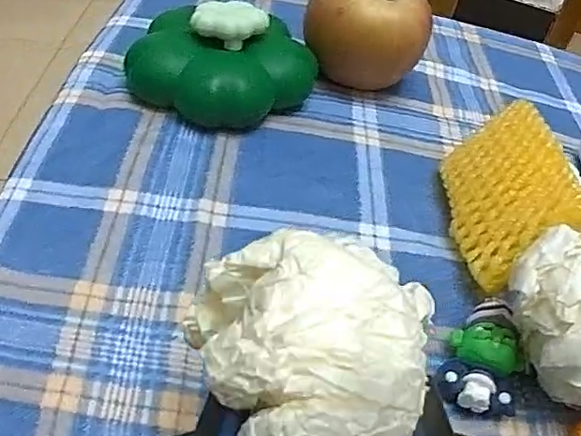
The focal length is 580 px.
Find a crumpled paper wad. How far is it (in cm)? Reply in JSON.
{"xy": [316, 374], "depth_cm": 10.4}
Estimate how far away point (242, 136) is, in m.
0.26
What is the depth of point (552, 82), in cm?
38.5
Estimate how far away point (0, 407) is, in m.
0.15
